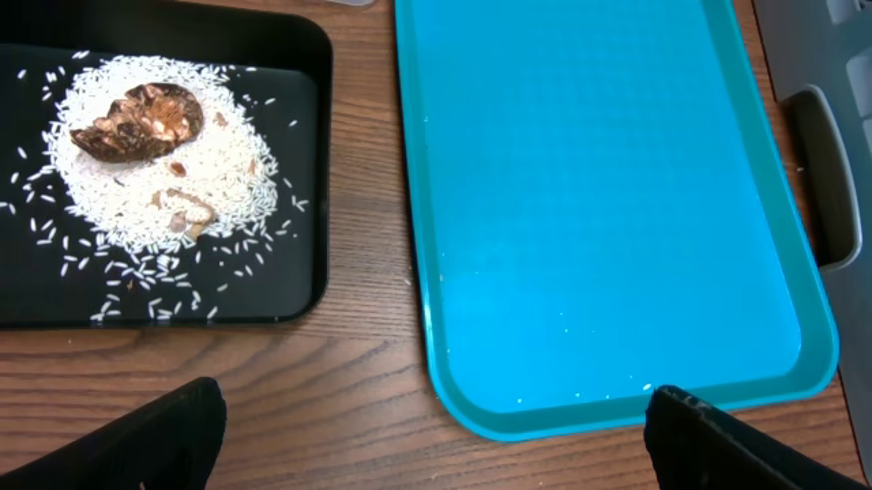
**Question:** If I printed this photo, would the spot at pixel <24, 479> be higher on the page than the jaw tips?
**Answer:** No

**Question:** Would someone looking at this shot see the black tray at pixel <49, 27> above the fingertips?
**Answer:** Yes

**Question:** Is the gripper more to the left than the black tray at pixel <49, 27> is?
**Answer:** No

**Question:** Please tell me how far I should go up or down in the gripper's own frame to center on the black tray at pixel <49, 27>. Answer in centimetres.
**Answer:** 7.4 centimetres up

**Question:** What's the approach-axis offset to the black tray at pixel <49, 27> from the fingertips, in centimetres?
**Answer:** 21.2 centimetres

